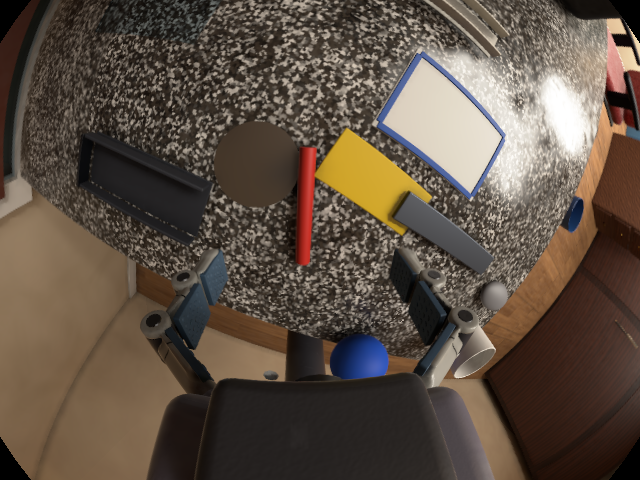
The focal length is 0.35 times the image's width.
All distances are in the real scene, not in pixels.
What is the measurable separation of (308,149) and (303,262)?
0.134 metres

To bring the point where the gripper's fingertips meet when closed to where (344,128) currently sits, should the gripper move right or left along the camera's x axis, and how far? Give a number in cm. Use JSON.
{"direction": "right", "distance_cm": 3.4}

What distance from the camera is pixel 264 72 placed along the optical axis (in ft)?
0.624

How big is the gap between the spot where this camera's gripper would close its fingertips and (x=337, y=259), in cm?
16.4

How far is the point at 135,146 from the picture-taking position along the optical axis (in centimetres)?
20.8

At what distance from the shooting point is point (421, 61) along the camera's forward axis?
7.26 inches

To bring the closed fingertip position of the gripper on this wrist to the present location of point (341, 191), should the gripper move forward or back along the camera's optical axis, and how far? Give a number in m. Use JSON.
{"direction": "forward", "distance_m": 0.116}

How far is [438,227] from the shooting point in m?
0.273

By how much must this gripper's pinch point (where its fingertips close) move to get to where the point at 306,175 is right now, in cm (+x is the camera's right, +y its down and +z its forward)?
(-0.7, -8.2, 9.0)

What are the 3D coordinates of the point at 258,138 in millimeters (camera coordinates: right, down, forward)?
(-66, -110, 221)

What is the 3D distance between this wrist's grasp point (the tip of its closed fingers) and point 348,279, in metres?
0.188

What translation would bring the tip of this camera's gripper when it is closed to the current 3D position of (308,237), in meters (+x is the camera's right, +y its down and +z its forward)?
(-0.007, -0.018, 0.126)

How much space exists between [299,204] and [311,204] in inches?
0.52

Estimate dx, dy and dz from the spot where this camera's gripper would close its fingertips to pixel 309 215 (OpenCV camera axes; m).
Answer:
(-0.005, -0.042, 0.113)

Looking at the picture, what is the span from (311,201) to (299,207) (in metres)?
0.015

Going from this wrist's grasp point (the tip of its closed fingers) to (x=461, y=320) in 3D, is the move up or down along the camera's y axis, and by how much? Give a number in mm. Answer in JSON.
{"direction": "down", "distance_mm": 19}

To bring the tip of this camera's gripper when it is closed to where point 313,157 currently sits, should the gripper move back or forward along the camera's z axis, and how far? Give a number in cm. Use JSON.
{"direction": "forward", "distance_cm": 8.5}

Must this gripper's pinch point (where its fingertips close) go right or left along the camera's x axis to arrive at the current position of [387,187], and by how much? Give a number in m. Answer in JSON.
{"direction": "right", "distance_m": 0.087}

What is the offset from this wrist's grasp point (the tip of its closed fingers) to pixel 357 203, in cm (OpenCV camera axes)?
(5.1, -5.8, 12.3)

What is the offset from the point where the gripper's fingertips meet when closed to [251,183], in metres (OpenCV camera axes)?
(-0.071, -0.079, 0.105)
